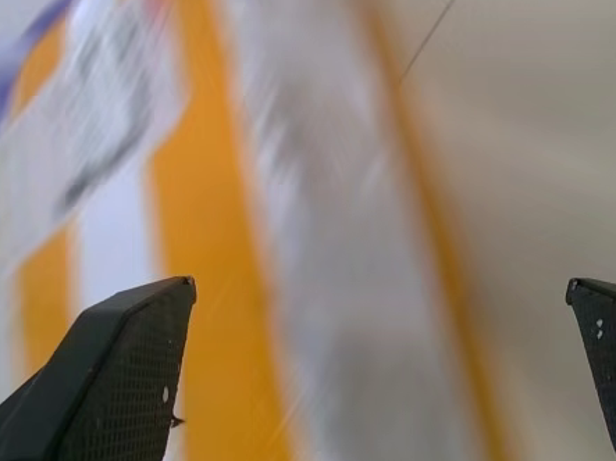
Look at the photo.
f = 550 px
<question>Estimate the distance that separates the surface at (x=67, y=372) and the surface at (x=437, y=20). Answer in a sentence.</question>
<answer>The surface at (x=67, y=372) and the surface at (x=437, y=20) sit about 21cm from each other.</answer>
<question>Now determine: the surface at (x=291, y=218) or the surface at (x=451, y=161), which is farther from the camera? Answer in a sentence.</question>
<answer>Looking at the surface at (x=291, y=218) and the surface at (x=451, y=161), the one further back is the surface at (x=451, y=161).</answer>
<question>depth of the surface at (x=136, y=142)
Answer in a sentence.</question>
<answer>In this image, the depth of the surface at (x=136, y=142) is roughly 18cm.</answer>
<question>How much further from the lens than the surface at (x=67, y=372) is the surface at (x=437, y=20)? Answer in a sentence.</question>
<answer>The depth of the surface at (x=437, y=20) minus the depth of the surface at (x=67, y=372) comes out to 16cm.</answer>
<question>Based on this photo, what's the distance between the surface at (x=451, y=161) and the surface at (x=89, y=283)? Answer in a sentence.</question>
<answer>The distance from the surface at (x=451, y=161) to the surface at (x=89, y=283) is 14cm.</answer>
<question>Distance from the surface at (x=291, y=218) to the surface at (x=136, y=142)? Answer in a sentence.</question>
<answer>From the surface at (x=136, y=142) to the surface at (x=291, y=218) it is 7cm.</answer>
